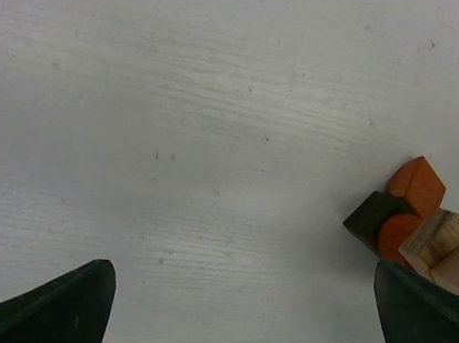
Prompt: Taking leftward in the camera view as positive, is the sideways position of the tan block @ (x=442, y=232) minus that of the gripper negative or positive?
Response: Negative.

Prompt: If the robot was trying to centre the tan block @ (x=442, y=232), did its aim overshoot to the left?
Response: Yes.

